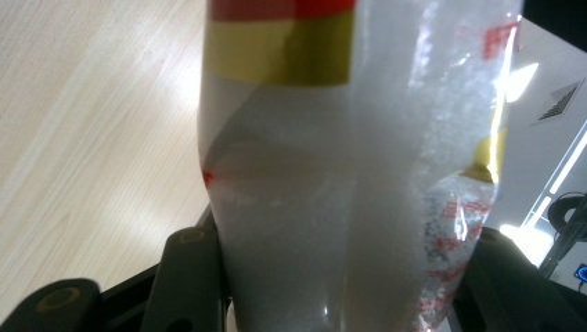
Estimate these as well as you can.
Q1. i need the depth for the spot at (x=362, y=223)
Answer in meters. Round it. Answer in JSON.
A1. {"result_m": 0.06}

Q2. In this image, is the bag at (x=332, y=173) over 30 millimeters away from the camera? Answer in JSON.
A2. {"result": true}

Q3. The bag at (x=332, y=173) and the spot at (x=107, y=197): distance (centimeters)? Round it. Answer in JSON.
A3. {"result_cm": 23}

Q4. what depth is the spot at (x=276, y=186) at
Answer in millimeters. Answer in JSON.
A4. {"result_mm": 64}

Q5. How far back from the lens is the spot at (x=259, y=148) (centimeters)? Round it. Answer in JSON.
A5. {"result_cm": 6}

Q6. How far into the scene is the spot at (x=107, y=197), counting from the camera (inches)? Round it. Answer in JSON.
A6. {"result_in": 9}

